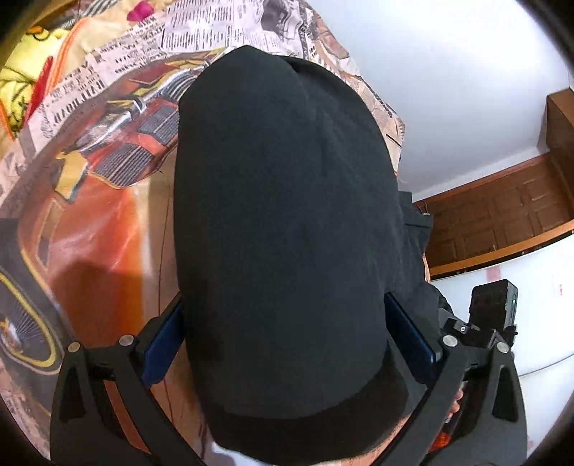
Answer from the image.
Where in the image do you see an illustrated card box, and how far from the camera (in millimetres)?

Not visible.

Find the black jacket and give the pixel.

(287, 214)

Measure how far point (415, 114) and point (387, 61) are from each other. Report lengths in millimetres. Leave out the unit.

462

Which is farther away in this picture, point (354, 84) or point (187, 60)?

point (354, 84)

